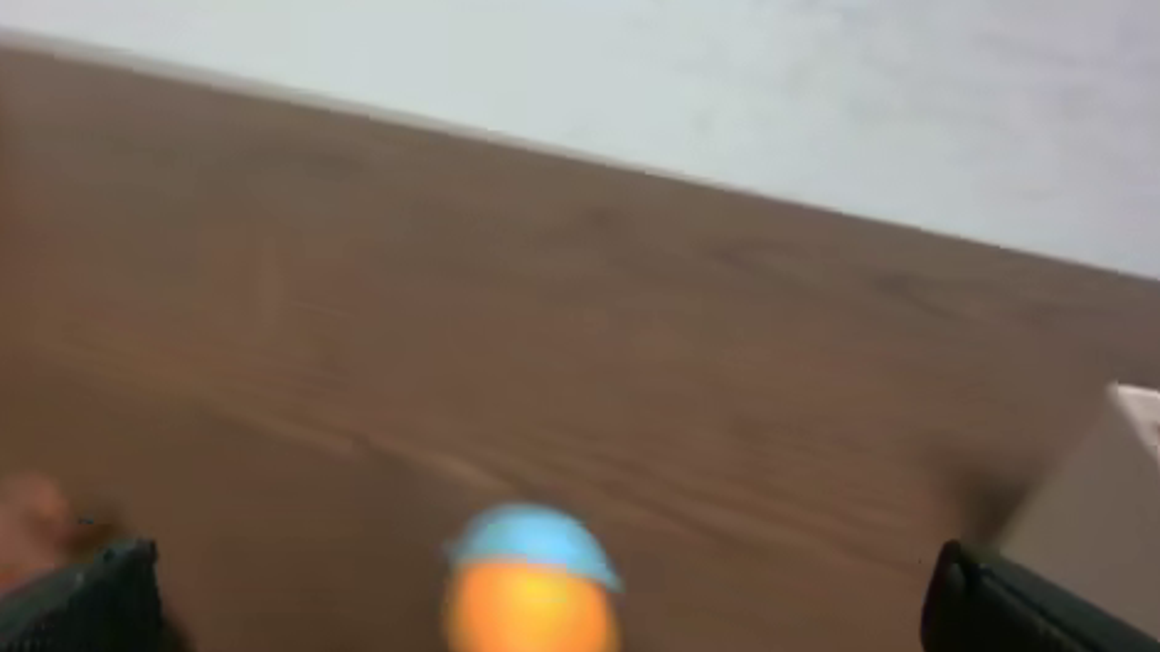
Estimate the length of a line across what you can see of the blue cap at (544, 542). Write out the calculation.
Real span ≈ 4.2 cm
Edges: (467, 530), (601, 552)
Apparent span = √((601 - 467)² + (552 - 530)²) = 136 px
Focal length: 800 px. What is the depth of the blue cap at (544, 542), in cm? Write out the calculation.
Distance from the camera = focal length · real span / apparent span = 800 · 4.2 / 136 = 24.7 cm
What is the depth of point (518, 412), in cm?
36.2
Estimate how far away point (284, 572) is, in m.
0.276
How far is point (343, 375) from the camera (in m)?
0.365
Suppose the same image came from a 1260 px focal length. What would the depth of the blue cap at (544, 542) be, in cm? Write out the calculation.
Distance from the camera = focal length · real span / apparent span = 1260 · 4.2 / 136 = 38.9 cm
